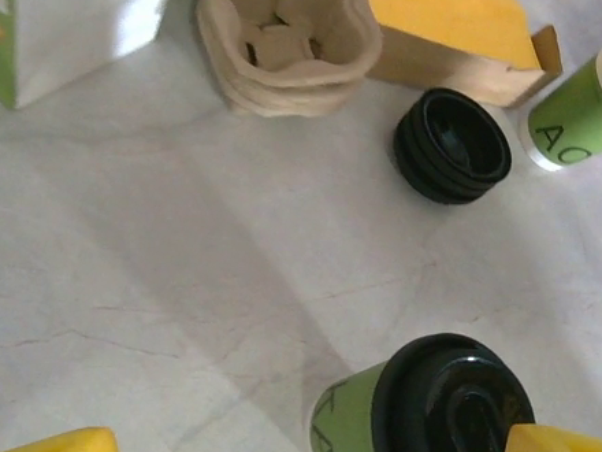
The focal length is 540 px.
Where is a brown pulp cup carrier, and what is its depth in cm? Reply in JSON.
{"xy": [289, 28], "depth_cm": 37.7}
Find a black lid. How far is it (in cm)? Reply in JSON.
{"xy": [446, 402], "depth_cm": 23.5}
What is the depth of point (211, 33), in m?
0.326
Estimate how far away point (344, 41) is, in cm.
35.2
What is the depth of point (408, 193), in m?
0.429
